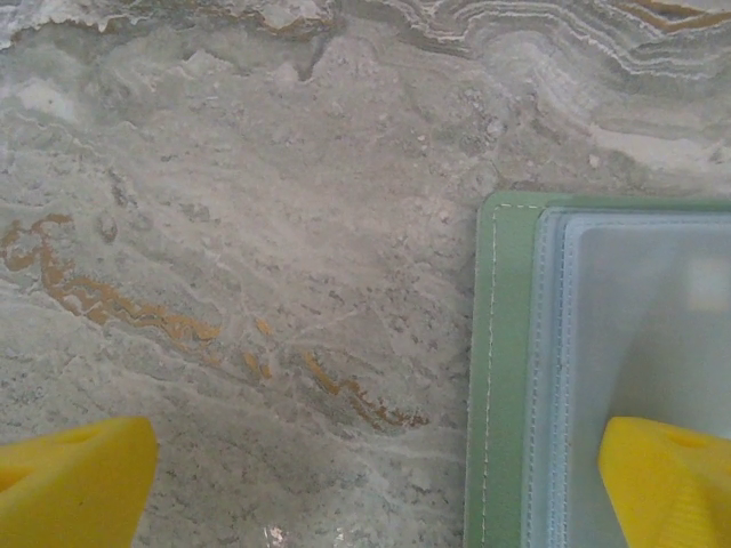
Question: Distance from the spot at (x=70, y=75) to the spot at (x=3, y=151) in millimetres? Answer in JSON.
Answer: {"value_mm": 26}

Question: Please verify whether the lens is less than 300 mm from the spot at (x=70, y=75). Answer in JSON.
Answer: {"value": true}

Question: Looking at this photo, what's the depth of the spot at (x=387, y=140) in millimetres? Answer in JSON.
Answer: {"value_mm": 109}

Question: What is the depth value of the spot at (x=129, y=113) in millimetres? Answer in JSON.
Answer: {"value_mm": 114}

Question: Along the viewing direction, how far away is the spot at (x=418, y=321) in millimetres? Answer in JSON.
Answer: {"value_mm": 107}

Question: How far away from the viewer does the spot at (x=458, y=416) sit in millimetres? Answer in JSON.
Answer: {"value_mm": 105}

Question: What depth does the camera see the spot at (x=431, y=467) at in millimetres? Answer in JSON.
Answer: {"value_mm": 105}

Question: Kindly provide the distance between the spot at (x=458, y=416) and the spot at (x=387, y=140). (Unit: millimetres) Answer in JSON.
Answer: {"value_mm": 68}

